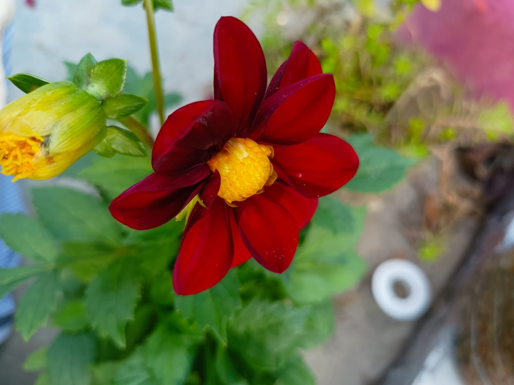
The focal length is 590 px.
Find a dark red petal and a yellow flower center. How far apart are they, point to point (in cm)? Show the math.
Dark red petal: pixel (238, 71), depth ≈ 16.9 cm
Yellow flower center: pixel (243, 169), depth ≈ 17.3 cm
Difference across the image ≈ 2.8 cm
Depth difference = 17.3 − 16.9 = 0.4 cm
Total distance = √(difference across the image² + depth difference²) = √(2.8² + 0.4²) = 2.8 cm
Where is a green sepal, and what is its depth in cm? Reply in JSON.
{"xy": [120, 143], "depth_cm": 18.6}
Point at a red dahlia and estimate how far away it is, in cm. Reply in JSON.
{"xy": [241, 162], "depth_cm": 17.4}
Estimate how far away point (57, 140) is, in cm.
16.5
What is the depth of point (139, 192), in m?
0.157
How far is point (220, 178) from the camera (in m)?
0.175
